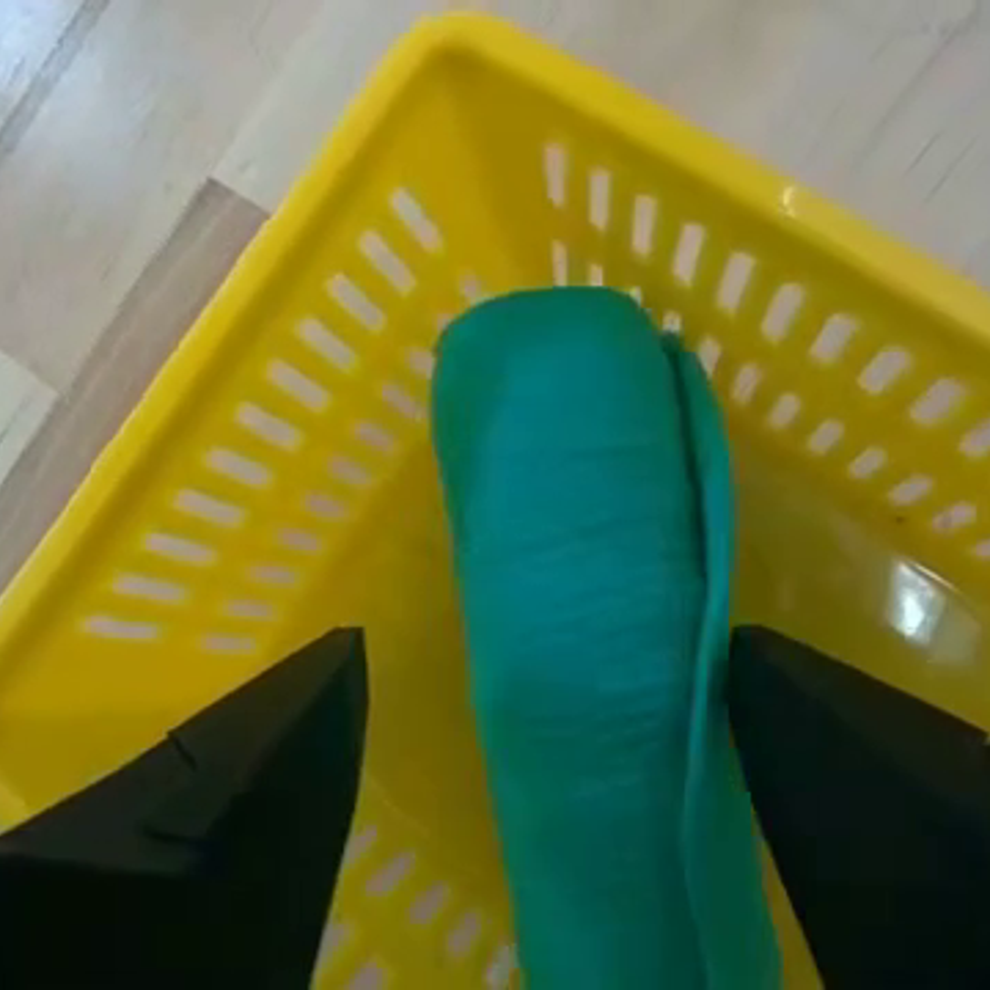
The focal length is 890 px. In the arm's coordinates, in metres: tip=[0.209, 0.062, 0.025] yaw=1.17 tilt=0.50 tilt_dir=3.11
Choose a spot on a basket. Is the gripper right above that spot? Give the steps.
Basket: pixel (138, 606)
Where the gripper would land: (554, 659)
Offset right in the picture ≈ -0.059 m
Offset up in the picture ≈ 0.006 m
Picture right, in the arm's axes = (cos(yaw), sin(yaw)) = (cos(1.17), sin(1.17)) = (0.390, 0.921)
Picture up, in the arm's axes = (-sin(yaw), cos(yaw)) = (-0.921, 0.390)
Move = offset right × picture right + offset up × picture up = -0.059 × (0.390, 0.921) + 0.006 × (-0.921, 0.390) = (-0.029, -0.052) m
Target = tip + move = (0.209, 0.062) + (-0.029, -0.052) = (0.180, 0.010) m
Distance to move = √((-0.029)² + (-0.052)²) = 0.060 m
Lined up (within 0.02 m)? 0.060 ≥ 0.02, so no
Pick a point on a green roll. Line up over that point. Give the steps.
Green roll: pixel (562, 523)
Where the gripper would land: (554, 659)
Offset right in the picture ≈ 0.002 m
Offset up in the picture ≈ 0.016 m
Picture right, in the arm's axes = (cos(yaw), sin(yaw)) = (cos(1.17), sin(1.17)) = (0.390, 0.921)
Picture up, in the arm's axes = (-sin(yaw), cos(yaw)) = (-0.921, 0.390)
Move = offset right × picture right + offset up × picture up = 0.002 × (0.390, 0.921) + 0.016 × (-0.921, 0.390) = (-0.014, 0.008) m
Target = tip + move = (0.209, 0.062) + (-0.014, 0.008) = (0.195, 0.070) m
Distance to move = √((-0.014)² + 0.008²) = 0.016 m
Lined up to begin with (within 0.02 m)? 0.016 < 0.02, so yes
